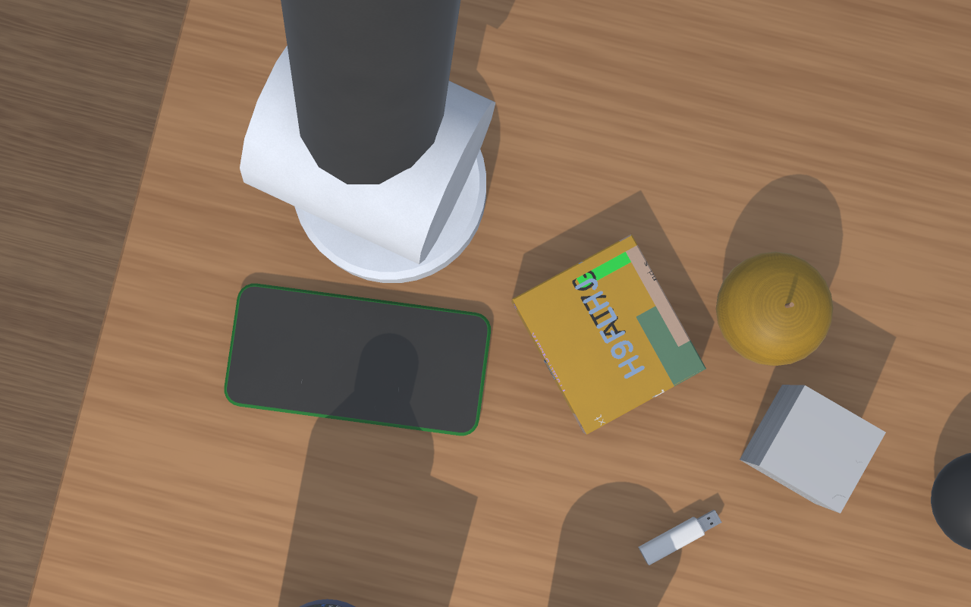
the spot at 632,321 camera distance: 0.699 meters
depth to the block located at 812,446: 0.671 meters
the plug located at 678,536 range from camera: 0.707 meters
